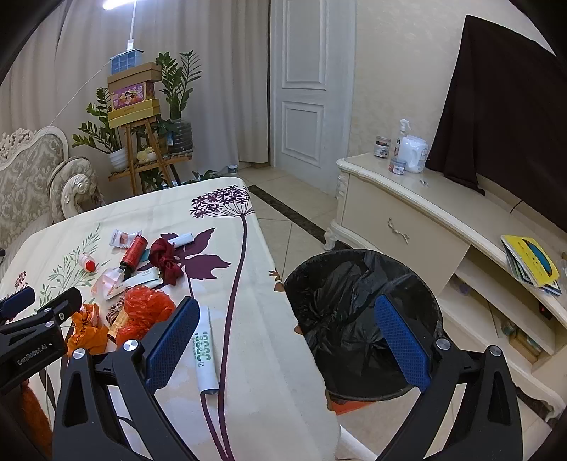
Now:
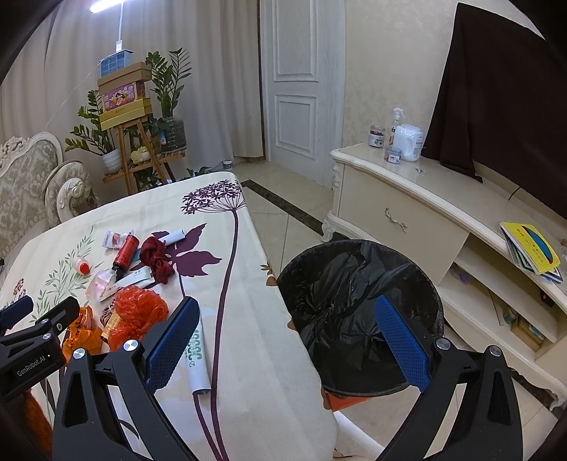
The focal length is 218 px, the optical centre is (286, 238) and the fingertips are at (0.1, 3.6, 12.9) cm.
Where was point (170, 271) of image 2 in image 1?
[179, 273]
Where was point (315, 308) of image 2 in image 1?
[318, 314]
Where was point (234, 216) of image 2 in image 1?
[242, 221]
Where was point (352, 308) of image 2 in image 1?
[354, 316]
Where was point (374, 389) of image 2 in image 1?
[375, 394]
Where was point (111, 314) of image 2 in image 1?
[118, 312]
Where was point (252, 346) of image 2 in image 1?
[261, 349]
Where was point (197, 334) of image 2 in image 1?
[206, 336]
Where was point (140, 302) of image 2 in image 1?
[150, 302]
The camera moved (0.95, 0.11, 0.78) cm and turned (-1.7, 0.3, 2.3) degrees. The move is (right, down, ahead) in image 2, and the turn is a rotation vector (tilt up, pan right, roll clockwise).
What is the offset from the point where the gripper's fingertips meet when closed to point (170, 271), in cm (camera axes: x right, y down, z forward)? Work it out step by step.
Match in image 1: (179, 273)
Lens distortion: too large to triangulate
Depth ≈ 23.2 cm
Right of the camera ≈ -13.9 cm
Down from the camera ≈ 4.0 cm
Offset = (right, down, depth) - fingertips = (-13.9, 4.0, 23.2) - (0.1, 3.6, 12.9) = (-14.0, 0.4, 10.3) cm
Would the fingertips close on that exact spot? no
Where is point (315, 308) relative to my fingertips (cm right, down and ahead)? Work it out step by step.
Match in image 1: (318, 314)
Lens distortion: small
Without the rotation = (318, 314) rotated by (1.7, -0.3, -2.3) degrees = (319, 305)
Parallax in x = 319 - 315 = 4 px, too small to triangulate
Depth ≈ 37.1 cm
Right of the camera ≈ 5.2 cm
Down from the camera ≈ 12.4 cm
Offset = (right, down, depth) - fingertips = (5.2, 12.4, 37.1) - (0.1, 3.6, 12.9) = (5.1, 8.8, 24.2) cm
Would the fingertips close on that exact spot? no
